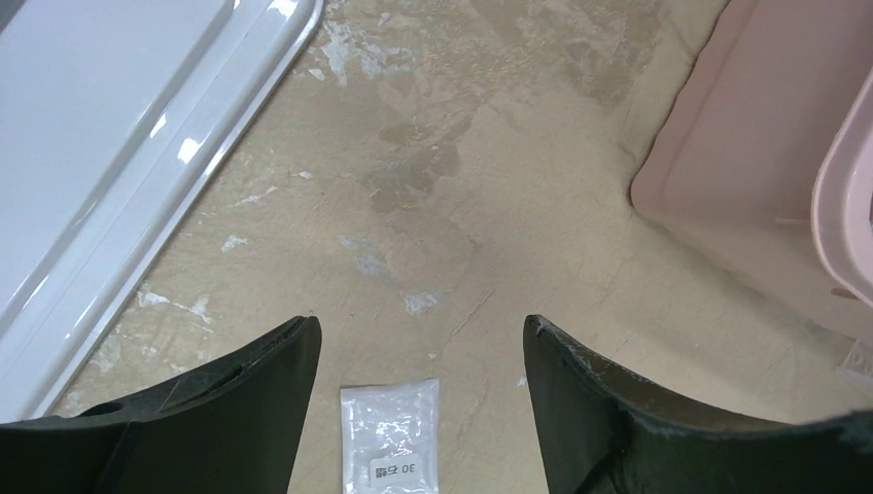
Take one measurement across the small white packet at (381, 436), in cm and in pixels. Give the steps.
Physical size: about 5.7 cm
Edges: (342, 436), (437, 436)
Size in the image = 437 - 342 = 95 px
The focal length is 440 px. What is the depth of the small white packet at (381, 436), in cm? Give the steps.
Distance = focal length * physical size / size in the image = 440 * 5.7 / 95 = 26.4 cm
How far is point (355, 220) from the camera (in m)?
0.245
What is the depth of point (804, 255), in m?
0.178
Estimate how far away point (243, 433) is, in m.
0.090
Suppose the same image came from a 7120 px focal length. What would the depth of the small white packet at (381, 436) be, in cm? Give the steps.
Distance = focal length * physical size / size in the image = 7120 * 5.7 / 95 = 427.2 cm
